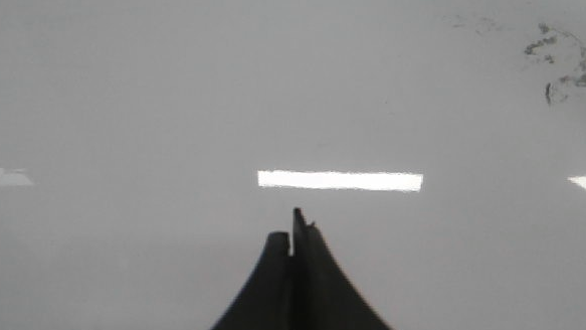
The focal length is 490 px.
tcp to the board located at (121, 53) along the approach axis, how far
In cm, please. 24 centimetres
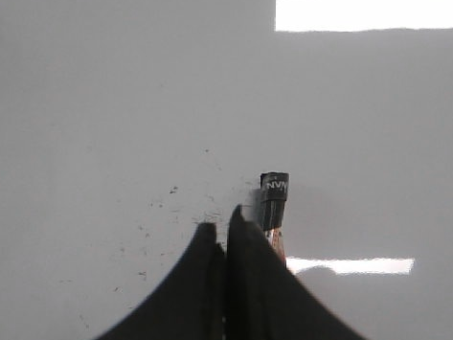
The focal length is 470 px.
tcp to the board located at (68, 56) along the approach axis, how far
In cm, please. 31 centimetres
